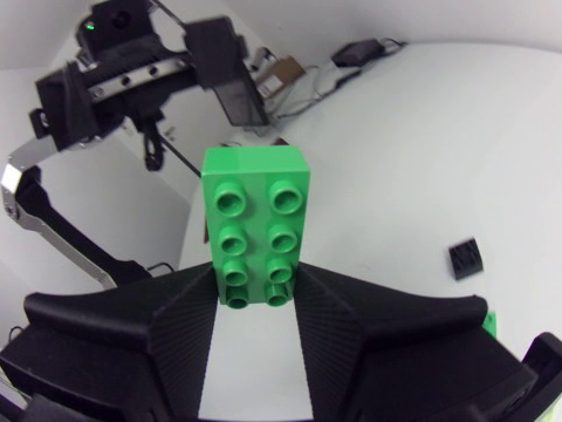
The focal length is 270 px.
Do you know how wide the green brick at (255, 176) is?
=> Approx. 3.1 centimetres
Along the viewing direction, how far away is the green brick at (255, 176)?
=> Approx. 7.4 centimetres
